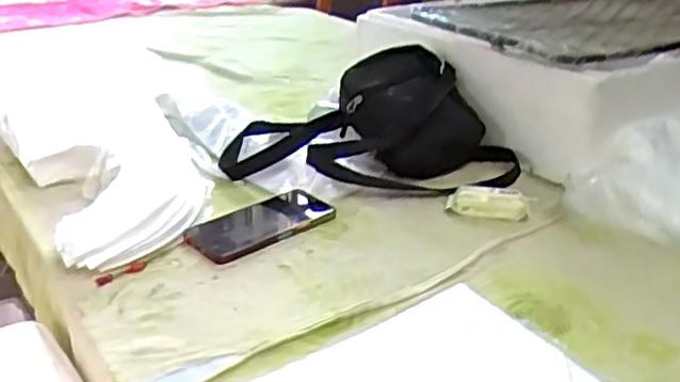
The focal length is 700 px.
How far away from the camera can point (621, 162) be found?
0.809 metres

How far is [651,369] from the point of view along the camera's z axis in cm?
58.0

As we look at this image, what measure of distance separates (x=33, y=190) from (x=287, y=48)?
2.137ft

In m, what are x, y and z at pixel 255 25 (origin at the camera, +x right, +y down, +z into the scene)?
(-0.176, -0.344, 1.448)

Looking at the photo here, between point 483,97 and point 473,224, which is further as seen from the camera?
point 483,97

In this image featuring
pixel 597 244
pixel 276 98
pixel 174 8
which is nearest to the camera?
pixel 597 244

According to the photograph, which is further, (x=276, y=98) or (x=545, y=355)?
(x=276, y=98)

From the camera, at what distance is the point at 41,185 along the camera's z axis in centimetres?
93.2

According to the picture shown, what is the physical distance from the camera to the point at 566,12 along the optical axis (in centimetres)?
102.8

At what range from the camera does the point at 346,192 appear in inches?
33.68

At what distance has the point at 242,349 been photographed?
60.2cm

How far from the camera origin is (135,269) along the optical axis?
0.735 metres

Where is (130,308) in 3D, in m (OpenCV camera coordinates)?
(-0.199, 0.112, 0.663)

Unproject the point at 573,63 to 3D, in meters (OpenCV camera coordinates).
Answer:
(0.275, -0.150, 0.819)

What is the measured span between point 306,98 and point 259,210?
44.7 centimetres

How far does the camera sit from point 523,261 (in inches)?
28.27

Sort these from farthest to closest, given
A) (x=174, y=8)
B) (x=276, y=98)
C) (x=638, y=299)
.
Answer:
(x=174, y=8), (x=276, y=98), (x=638, y=299)

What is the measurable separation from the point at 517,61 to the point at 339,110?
23.9 cm

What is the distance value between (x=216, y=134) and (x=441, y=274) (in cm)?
48.8

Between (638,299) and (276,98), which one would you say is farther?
(276,98)

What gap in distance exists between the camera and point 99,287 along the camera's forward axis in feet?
2.280

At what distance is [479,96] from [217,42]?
2.544 ft

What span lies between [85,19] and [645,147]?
1392 millimetres
